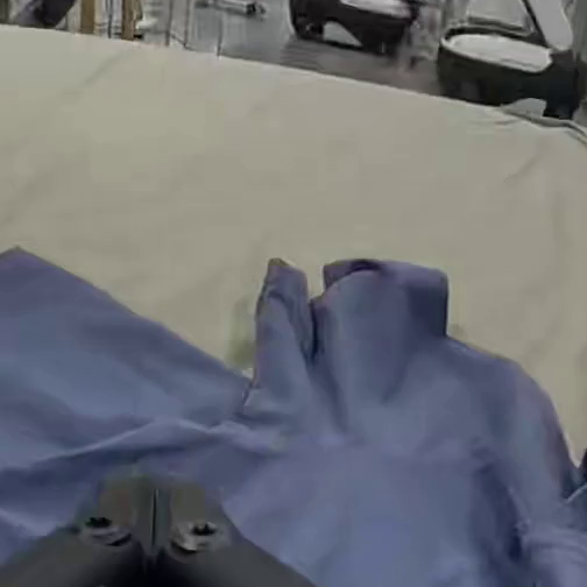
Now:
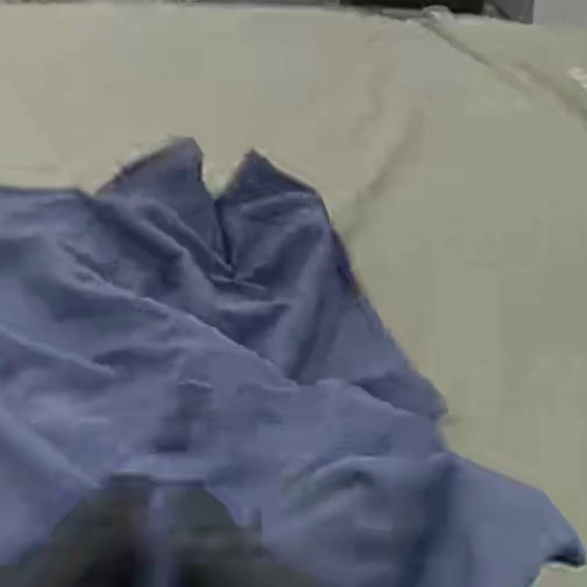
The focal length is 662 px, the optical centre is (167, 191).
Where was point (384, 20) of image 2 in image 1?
[530, 125]
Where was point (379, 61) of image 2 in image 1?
[544, 178]
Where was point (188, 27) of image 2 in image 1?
[348, 107]
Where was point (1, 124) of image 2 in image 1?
[164, 200]
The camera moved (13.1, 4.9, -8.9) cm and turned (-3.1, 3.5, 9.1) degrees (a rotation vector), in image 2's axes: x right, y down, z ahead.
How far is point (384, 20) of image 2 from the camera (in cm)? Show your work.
Match in image 1: (530, 125)
Lens distortion: too large to triangulate
Depth ≈ 110.6 cm
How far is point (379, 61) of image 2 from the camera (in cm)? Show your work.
Match in image 1: (544, 178)
Lens distortion: too large to triangulate
Depth ≈ 87.6 cm
